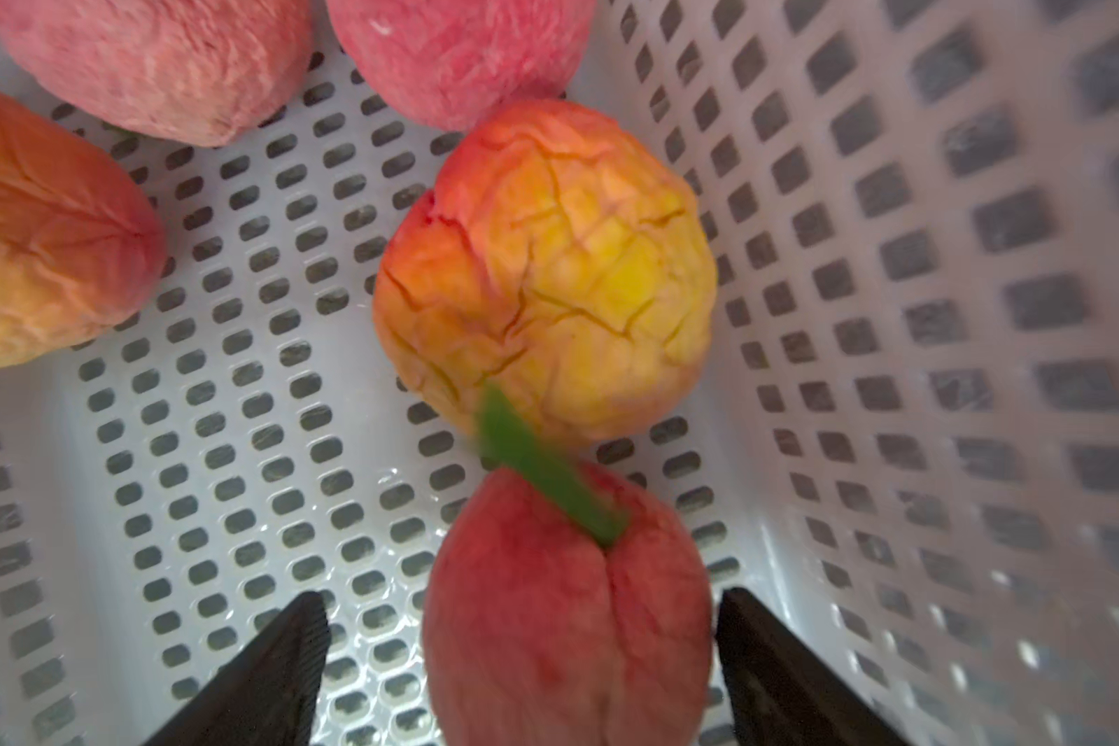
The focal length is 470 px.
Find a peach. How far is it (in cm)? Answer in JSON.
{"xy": [567, 625], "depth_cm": 7.7}
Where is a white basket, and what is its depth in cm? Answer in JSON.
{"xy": [942, 306], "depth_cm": 7.1}
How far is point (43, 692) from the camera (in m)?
0.13
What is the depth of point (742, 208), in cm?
10.3
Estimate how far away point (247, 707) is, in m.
0.07
